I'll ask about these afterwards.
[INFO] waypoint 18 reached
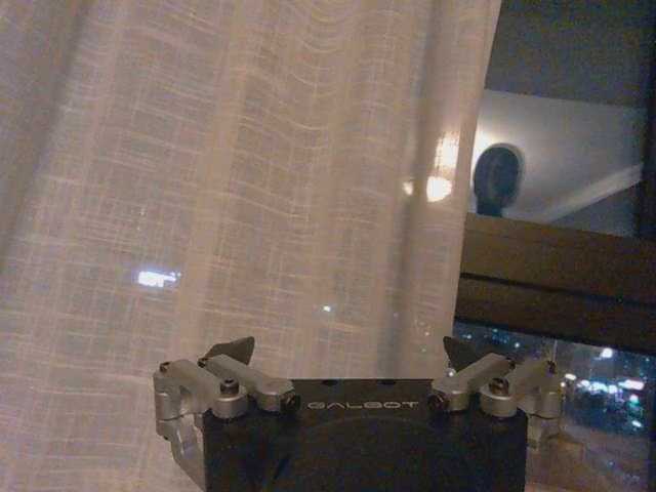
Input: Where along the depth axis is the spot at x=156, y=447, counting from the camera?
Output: It's roughly 0.345 meters from the lens.
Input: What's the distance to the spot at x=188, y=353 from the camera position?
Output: 0.330 meters or so.
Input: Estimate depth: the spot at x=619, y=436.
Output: Close to 0.430 meters.
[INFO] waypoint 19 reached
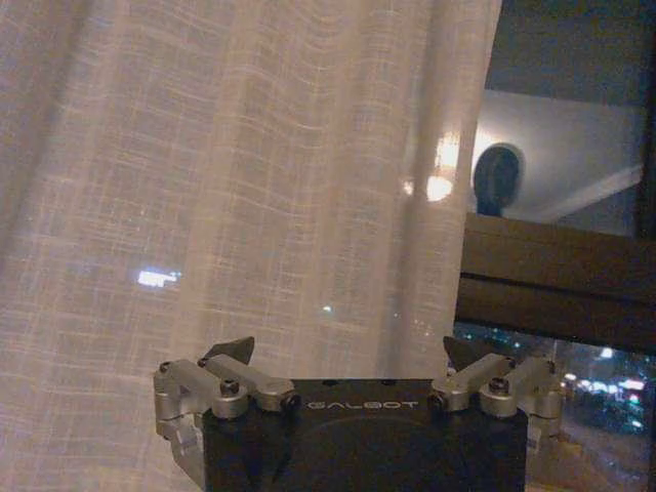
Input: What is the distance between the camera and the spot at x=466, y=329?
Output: Maybe 0.446 meters.
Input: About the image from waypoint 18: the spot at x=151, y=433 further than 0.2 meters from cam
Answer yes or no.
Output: yes
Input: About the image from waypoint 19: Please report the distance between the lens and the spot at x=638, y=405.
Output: 0.434 meters.
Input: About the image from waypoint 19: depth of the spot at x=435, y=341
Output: Depth: 0.322 meters.
